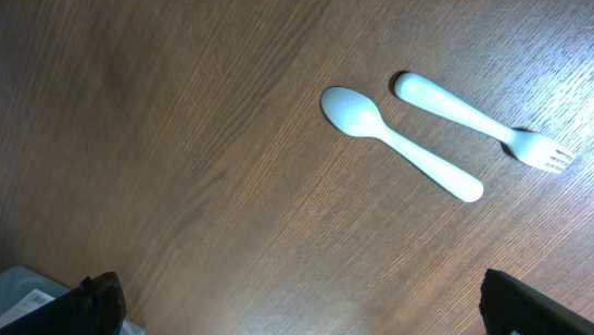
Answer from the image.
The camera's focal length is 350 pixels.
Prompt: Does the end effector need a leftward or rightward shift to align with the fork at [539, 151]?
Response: Right.

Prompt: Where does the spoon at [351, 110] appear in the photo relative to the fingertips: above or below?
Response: Above.

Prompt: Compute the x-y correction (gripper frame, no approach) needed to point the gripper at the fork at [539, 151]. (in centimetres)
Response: Right by 19.4 centimeters / down by 3.6 centimeters.

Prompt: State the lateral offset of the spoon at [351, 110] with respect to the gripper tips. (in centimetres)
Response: Right by 4.5 centimeters.

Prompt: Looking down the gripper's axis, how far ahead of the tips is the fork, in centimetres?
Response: 18.6 centimeters.

